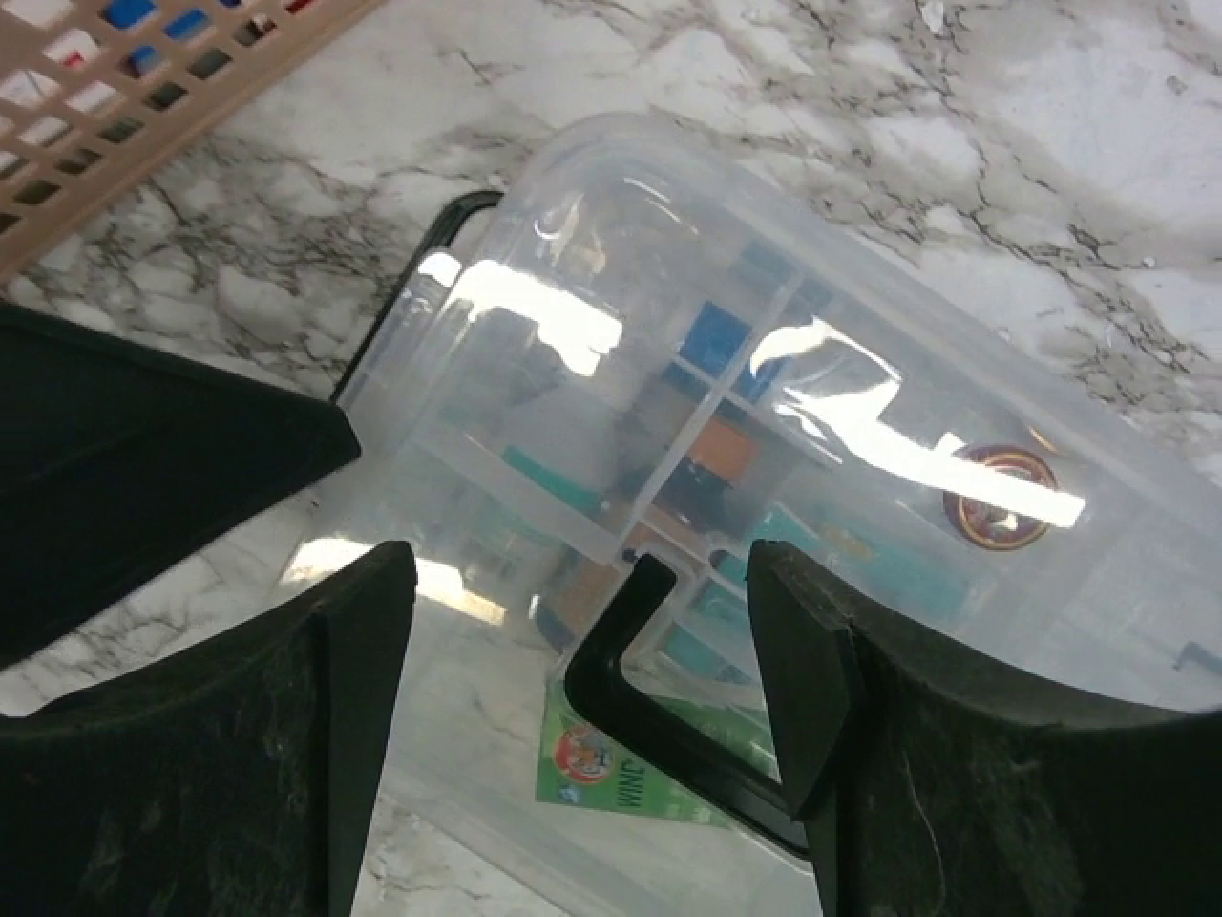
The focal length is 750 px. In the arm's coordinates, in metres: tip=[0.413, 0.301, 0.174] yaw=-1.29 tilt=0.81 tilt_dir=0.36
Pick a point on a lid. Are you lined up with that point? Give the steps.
Lid: pixel (663, 367)
Spot straight below the gripper: (590, 536)
Gap right in the image ≈ 0.016 m
Gap up in the image ≈ 0.038 m
Image right, in the arm's axes = (cos(yaw), sin(yaw)) = (cos(-1.29), sin(-1.29)) = (0.277, -0.961)
Image up, in the arm's axes = (-sin(yaw), cos(yaw)) = (0.961, 0.277)
Move = gap right × image right + gap up × image up = 0.016 × (0.277, -0.961) + 0.038 × (0.961, 0.277) = (0.041, -0.005) m
Target = tip + move = (0.413, 0.301) + (0.041, -0.005) = (0.454, 0.296) m
Length of the move = √(0.041² + (-0.005)²) = 0.041 m
Lined up (within 0.02 m)? 0.041 ≥ 0.02, so no
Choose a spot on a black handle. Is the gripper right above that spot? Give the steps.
Black handle: pixel (621, 711)
Spot straight below the gripper: (590, 536)
Gap right in the image ≈ 0.006 m
Gap up in the image ≈ -0.041 m
Image right, in the arm's axes = (cos(yaw), sin(yaw)) = (cos(-1.29), sin(-1.29)) = (0.277, -0.961)
Image up, in the arm's axes = (-sin(yaw), cos(yaw)) = (0.961, 0.277)
Move = gap right × image right + gap up × image up = 0.006 × (0.277, -0.961) + (-0.041) × (0.961, 0.277) = (-0.038, -0.017) m
Target = tip + move = (0.413, 0.301) + (-0.038, -0.017) = (0.375, 0.284) m
Length of the move = √((-0.038)² + (-0.017)²) = 0.042 m
Lined up (within 0.02 m)? 0.042 ≥ 0.02, so no
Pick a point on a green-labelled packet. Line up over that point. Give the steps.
Green-labelled packet: pixel (587, 772)
Spot straight below the gripper: (590, 536)
Gap right in the image ≈ -0.003 m
Gap up in the image ≈ -0.060 m
Image right, in the arm's axes = (cos(yaw), sin(yaw)) = (cos(-1.29), sin(-1.29)) = (0.277, -0.961)
Image up, in the arm's axes = (-sin(yaw), cos(yaw)) = (0.961, 0.277)
Move = gap right × image right + gap up × image up = -0.003 × (0.277, -0.961) + (-0.060) × (0.961, 0.277) = (-0.058, -0.014) m
Target = tip + move = (0.413, 0.301) + (-0.058, -0.014) = (0.355, 0.287) m
Length of the move = √((-0.058)² + (-0.014)²) = 0.060 m
Lined up before the move (within 0.02 m)? 0.060 ≥ 0.02, so no
